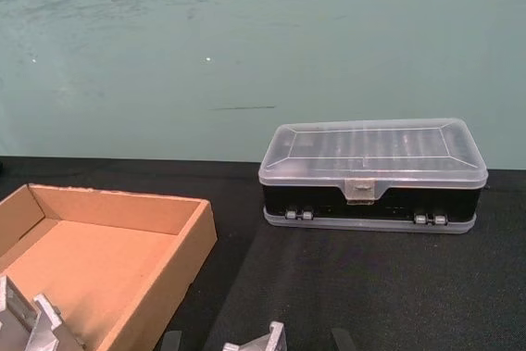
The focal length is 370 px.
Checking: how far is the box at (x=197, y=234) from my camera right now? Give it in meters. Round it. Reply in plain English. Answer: The range from the camera to the box at (x=197, y=234) is 0.27 meters.
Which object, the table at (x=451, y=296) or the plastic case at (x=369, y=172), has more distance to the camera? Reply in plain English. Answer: Looking at the table at (x=451, y=296) and the plastic case at (x=369, y=172), the one further back is the plastic case.
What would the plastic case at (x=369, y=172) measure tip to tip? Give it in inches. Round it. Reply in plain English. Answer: The overall length of the plastic case at (x=369, y=172) works out to 6 inches.
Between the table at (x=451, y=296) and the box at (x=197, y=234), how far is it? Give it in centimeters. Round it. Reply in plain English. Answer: Between the box at (x=197, y=234) and the table at (x=451, y=296), the distance is 17 centimeters.
